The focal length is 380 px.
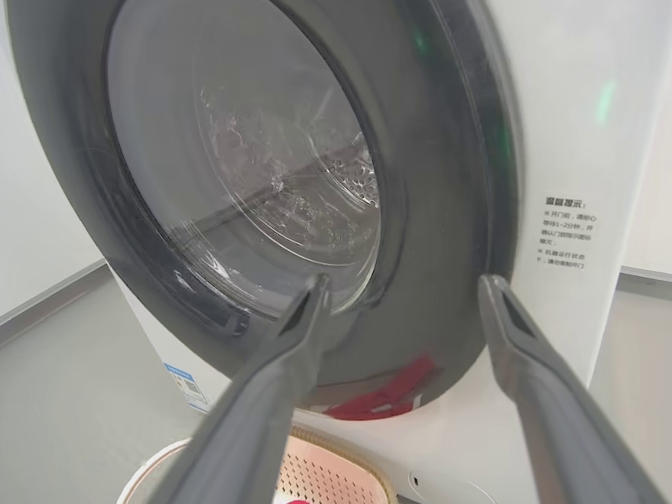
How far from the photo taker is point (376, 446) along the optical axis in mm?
435

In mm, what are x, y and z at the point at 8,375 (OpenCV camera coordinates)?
(-694, 262, 874)

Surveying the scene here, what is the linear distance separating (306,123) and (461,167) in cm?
17.0

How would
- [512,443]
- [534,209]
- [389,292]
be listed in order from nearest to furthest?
[534,209], [389,292], [512,443]

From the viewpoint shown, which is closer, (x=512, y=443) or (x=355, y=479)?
(x=512, y=443)

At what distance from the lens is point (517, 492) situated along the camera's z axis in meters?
0.353

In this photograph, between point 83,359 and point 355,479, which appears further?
point 83,359

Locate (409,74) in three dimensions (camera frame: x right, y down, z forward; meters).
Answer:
(0.034, -0.081, 0.169)

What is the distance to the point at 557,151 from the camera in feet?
0.595

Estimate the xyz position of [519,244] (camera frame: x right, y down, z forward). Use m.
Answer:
(0.113, -0.005, 0.219)

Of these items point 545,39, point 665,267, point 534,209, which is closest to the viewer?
point 545,39

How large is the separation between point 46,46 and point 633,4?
0.411m

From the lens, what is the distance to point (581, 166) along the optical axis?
0.179 m

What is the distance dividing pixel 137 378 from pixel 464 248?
0.802 metres

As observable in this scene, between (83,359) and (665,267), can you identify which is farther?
(83,359)

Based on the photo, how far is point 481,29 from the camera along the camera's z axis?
0.497 feet

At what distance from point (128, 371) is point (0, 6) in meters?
0.664

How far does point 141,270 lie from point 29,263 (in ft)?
2.270

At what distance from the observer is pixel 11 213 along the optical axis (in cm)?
87.9

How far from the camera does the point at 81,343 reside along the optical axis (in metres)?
0.924

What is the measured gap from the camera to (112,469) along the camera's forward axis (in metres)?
0.635

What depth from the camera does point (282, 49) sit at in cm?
27.5

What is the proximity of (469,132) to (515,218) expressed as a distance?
0.051m
